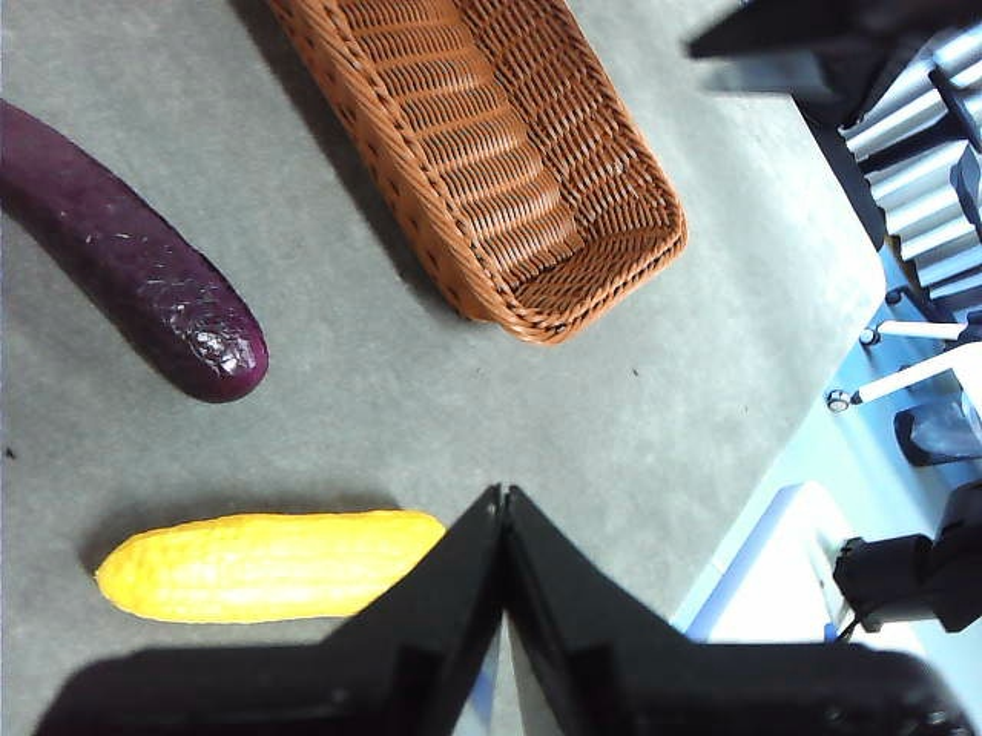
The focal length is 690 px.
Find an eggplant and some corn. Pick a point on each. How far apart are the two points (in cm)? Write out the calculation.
Eggplant: at (131, 253), depth ≈ 25.5 cm
Corn: at (269, 566), depth ≈ 24.6 cm
Offset in the image plane ≈ 12.3 cm
Depth offset = 25.5 - 24.6 = 0.9 cm
Total distance = sqrt(offset in the image plane^2 + depth offset^2) = sqrt(12.3^2 + 0.9^2) = 12.3 cm
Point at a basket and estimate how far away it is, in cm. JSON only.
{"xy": [477, 146], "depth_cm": 42.9}
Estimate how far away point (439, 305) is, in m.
0.380
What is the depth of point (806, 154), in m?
0.777
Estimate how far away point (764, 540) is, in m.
0.511
